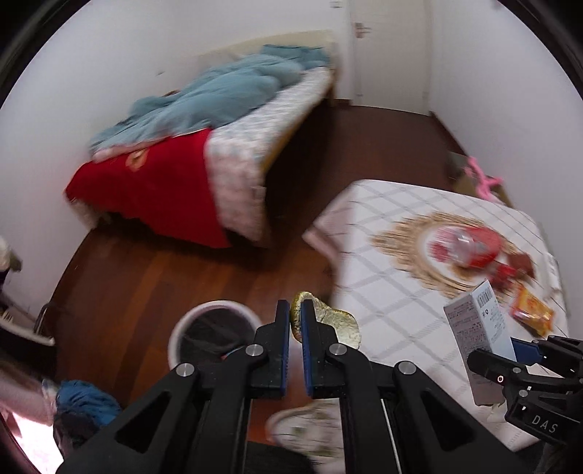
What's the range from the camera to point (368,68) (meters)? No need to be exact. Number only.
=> 1.70
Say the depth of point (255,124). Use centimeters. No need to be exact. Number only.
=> 70
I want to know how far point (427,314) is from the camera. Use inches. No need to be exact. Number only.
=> 11
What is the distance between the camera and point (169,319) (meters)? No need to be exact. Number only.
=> 0.79
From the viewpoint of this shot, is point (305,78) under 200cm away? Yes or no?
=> yes
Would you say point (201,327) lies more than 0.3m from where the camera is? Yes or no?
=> yes
